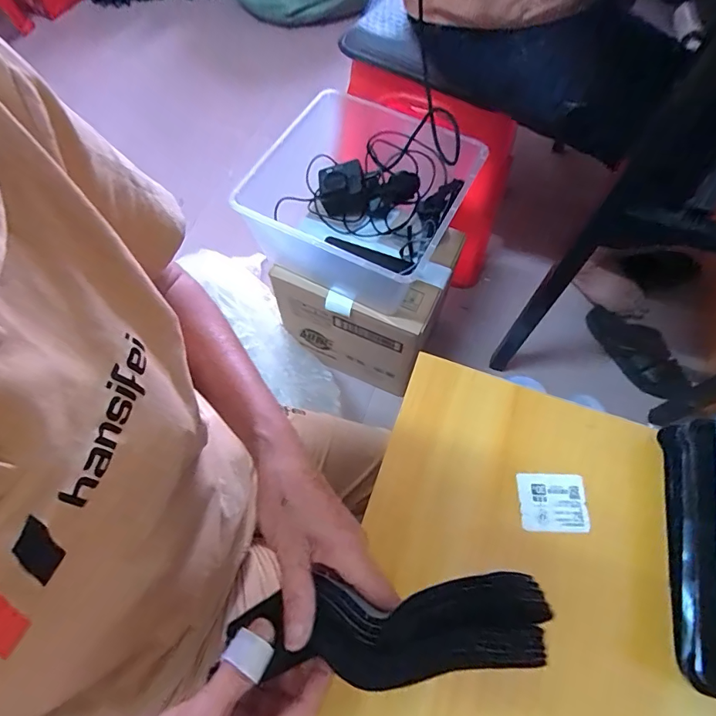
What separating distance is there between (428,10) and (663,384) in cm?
85.9

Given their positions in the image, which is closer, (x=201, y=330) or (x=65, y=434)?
(x=65, y=434)

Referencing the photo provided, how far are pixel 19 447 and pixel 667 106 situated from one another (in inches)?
31.01

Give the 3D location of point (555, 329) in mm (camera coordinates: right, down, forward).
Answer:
(488, -72, 1104)

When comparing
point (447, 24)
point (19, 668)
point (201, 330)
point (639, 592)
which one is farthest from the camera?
point (447, 24)

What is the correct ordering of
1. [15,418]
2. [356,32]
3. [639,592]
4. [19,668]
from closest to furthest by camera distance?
1. [15,418]
2. [19,668]
3. [639,592]
4. [356,32]

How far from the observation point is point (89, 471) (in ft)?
0.729

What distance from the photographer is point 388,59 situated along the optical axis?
73.5 cm

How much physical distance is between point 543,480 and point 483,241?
0.738 meters

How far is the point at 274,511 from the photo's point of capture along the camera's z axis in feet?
0.893

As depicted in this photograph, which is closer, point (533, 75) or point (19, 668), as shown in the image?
point (19, 668)

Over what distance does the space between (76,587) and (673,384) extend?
1100 millimetres

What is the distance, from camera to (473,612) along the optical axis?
223 millimetres

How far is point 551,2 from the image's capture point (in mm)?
562

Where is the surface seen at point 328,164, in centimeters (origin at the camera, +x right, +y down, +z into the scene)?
(-5.4, -35.0, 80.7)

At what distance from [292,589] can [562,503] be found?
0.853 feet

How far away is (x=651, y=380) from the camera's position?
0.985 m

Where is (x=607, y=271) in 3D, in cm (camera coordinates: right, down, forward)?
(58.9, -20.3, 105.1)

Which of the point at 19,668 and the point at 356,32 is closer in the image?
the point at 19,668

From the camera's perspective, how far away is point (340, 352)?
0.914m

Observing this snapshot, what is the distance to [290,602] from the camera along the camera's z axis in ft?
0.845

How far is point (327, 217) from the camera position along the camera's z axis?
80.1 cm

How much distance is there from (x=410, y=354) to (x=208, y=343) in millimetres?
487
